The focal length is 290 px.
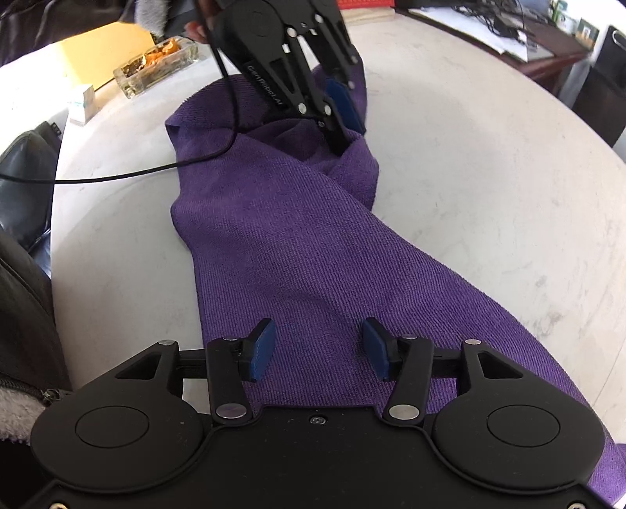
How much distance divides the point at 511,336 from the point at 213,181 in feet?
0.764

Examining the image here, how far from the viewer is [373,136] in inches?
9.50

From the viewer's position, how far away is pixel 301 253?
0.177 metres

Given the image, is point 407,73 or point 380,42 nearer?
point 407,73

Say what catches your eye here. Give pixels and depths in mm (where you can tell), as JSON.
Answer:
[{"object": "glass ashtray", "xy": [156, 66]}, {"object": "small box", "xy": [81, 104]}, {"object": "black cable", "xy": [129, 174]}, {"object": "towel", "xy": [297, 250], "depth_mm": 178}]

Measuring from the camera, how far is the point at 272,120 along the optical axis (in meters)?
0.234

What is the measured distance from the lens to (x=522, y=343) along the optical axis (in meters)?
0.133

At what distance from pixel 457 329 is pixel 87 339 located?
0.264 m

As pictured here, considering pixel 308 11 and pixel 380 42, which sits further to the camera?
pixel 380 42

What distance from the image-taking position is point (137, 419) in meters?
0.047

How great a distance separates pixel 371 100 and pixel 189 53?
0.991 feet

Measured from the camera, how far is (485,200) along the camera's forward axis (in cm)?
20.3

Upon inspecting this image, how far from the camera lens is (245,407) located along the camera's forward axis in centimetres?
5.8

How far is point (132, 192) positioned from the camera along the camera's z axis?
23.6 centimetres

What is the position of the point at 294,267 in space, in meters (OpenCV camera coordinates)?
(-0.013, 0.006, 0.174)

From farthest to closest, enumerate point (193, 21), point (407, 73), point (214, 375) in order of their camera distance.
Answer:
point (407, 73), point (193, 21), point (214, 375)

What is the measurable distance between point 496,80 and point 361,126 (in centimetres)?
26.1

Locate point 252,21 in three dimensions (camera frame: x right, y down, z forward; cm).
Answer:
(-3.7, -13.4, 12.4)
